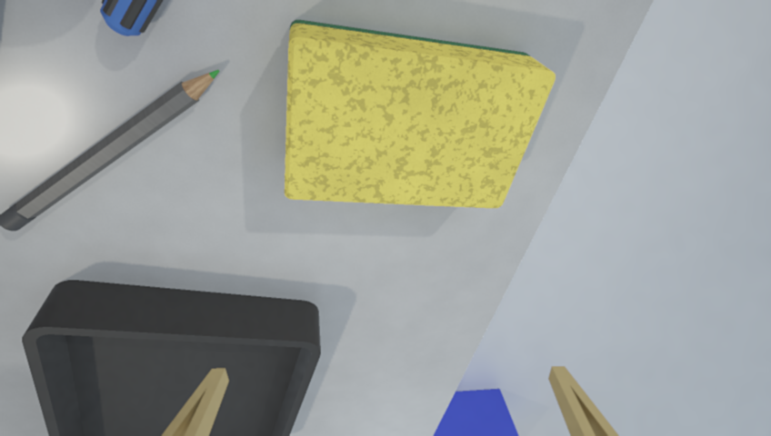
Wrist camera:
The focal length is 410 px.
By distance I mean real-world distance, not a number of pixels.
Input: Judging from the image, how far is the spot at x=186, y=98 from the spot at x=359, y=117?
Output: 8 cm.
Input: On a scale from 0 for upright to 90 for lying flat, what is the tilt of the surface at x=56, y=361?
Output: 0 degrees.
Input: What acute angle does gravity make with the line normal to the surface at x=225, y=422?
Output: 0 degrees.
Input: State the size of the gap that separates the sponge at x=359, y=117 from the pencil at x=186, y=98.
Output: 3 cm.
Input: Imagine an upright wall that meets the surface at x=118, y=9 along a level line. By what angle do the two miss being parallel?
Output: 82 degrees.
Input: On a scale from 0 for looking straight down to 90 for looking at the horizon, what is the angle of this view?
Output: 39 degrees.
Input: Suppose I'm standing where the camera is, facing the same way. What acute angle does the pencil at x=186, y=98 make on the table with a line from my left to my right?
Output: 30 degrees.
